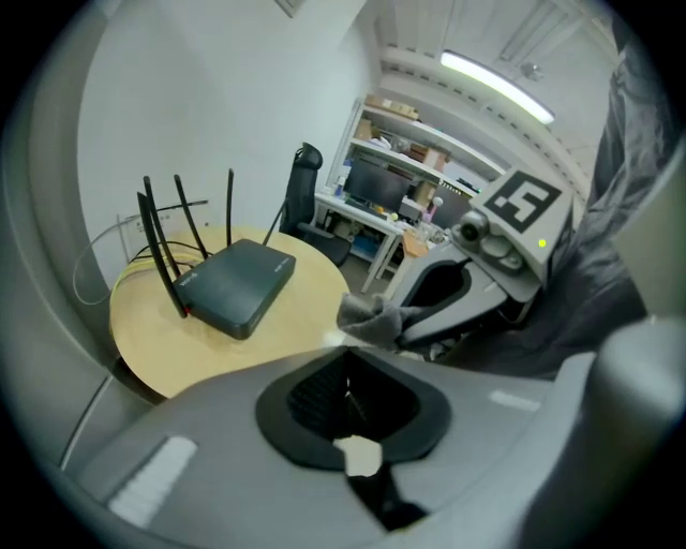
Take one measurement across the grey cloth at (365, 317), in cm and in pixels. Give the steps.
True span: about 5.4 cm
Endpoints: (338, 309), (402, 328)
Span in the image = sqrt((402 - 338)^2 + (328 - 309)^2) = 67 px
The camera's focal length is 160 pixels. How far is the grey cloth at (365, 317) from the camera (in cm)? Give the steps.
Depth = focal length * true span / span in the image = 160 * 5.4 / 67 = 12.9 cm
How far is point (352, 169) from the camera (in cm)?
146.1
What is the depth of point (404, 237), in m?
1.161
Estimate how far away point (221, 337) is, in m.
0.222
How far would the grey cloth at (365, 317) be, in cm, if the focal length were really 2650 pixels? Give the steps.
Depth = focal length * true span / span in the image = 2650 * 5.4 / 67 = 213.6 cm
